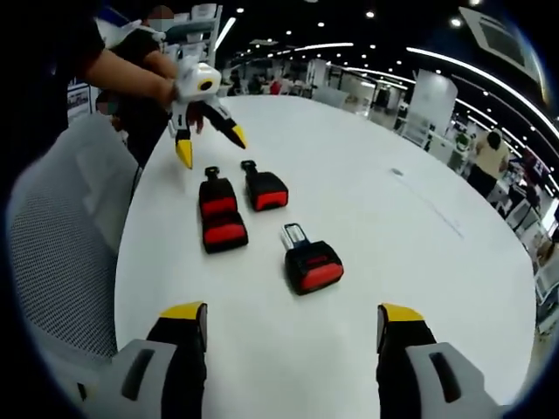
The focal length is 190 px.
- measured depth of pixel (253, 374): 11.4 cm
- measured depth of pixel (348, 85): 419.7 cm
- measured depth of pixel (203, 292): 16.7 cm
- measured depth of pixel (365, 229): 26.0 cm
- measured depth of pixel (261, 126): 60.2 cm
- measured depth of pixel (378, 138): 71.0 cm
